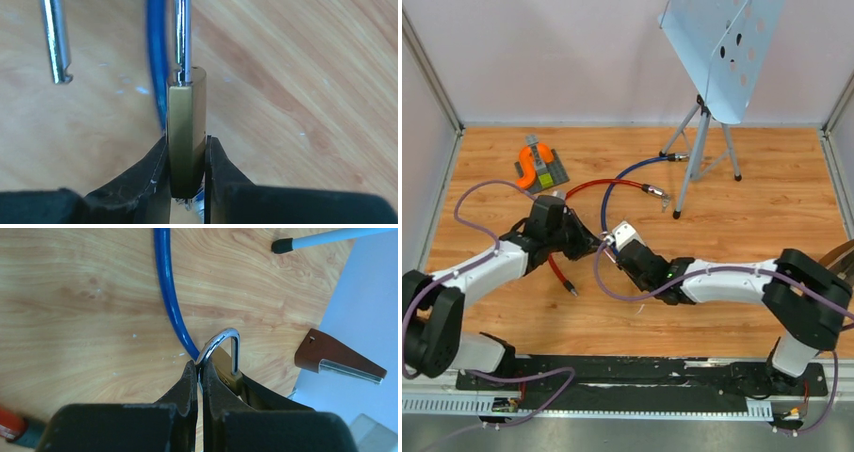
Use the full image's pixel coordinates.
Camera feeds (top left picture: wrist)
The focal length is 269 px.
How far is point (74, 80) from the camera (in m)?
0.15
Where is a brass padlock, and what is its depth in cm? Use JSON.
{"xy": [186, 119], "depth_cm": 10.8}
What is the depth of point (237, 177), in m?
0.09
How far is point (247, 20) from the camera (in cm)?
17.3
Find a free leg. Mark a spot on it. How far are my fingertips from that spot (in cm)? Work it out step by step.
Where the fingertips would meet: at (184, 144), depth ≈ 14.9 cm
Free leg: at (52, 25), depth ≈ 14.8 cm
Forward = object depth - fingertip depth = 14.8 - 14.9 = -0.1 cm
Right of the fingertips ≈ -7.3 cm
Down from the fingertips ≈ -6.5 cm
Total distance = √(forward² + right² + down²) = √((-0.1)² + (-7.3)² + (-6.5)²) = 9.8 cm
